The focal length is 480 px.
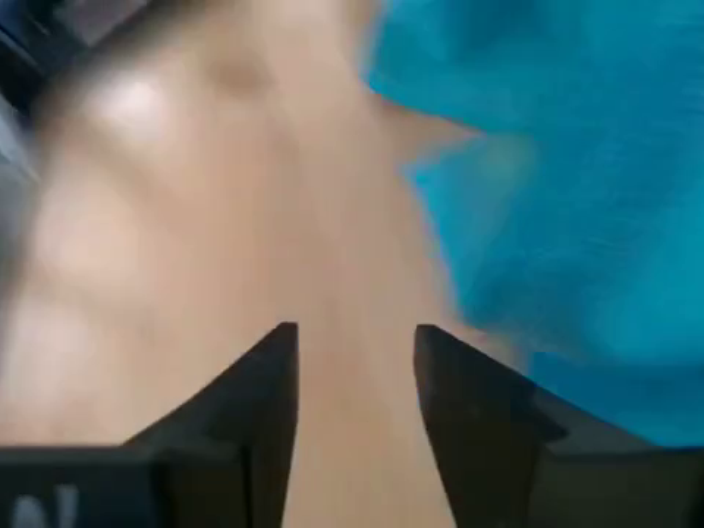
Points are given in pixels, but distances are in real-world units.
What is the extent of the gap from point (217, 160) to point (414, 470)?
20.9cm

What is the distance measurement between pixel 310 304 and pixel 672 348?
12.2 cm

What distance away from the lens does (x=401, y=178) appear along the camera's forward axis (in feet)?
0.69

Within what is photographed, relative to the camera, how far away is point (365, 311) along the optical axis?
18.2cm

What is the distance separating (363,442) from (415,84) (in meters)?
0.17

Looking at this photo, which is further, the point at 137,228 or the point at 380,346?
the point at 137,228

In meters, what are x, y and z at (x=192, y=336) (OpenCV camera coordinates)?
(-0.074, 0.033, 0.215)

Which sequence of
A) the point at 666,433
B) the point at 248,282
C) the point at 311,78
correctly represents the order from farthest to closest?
1. the point at 311,78
2. the point at 248,282
3. the point at 666,433

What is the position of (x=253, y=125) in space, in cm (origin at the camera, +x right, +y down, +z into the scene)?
(-6.0, -8.4, 28.3)

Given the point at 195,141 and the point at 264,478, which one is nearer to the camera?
the point at 264,478

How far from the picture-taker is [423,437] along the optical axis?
5.89 inches

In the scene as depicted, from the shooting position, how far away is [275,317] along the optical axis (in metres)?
0.20

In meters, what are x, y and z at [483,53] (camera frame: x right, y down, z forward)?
(0.060, -0.097, 0.223)

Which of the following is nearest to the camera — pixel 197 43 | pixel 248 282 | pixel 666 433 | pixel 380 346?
pixel 666 433

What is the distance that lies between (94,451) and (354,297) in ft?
0.51

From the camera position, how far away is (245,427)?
59 mm

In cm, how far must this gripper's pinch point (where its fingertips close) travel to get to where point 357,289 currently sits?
8.0

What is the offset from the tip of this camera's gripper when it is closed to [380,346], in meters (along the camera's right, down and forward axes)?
(0.007, 0.012, 0.062)

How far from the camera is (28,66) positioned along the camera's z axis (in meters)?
0.45

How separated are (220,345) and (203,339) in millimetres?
11

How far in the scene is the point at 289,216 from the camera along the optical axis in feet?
0.75

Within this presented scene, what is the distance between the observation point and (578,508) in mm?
55

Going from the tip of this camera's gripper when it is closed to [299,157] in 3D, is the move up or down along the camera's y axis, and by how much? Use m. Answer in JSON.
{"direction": "up", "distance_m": 0.074}

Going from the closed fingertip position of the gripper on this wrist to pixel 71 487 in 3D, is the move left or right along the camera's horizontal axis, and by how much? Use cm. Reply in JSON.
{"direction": "left", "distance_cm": 2.4}

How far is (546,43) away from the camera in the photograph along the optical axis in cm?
20.8

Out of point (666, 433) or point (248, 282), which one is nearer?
point (666, 433)

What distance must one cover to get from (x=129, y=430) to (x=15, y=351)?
0.426ft
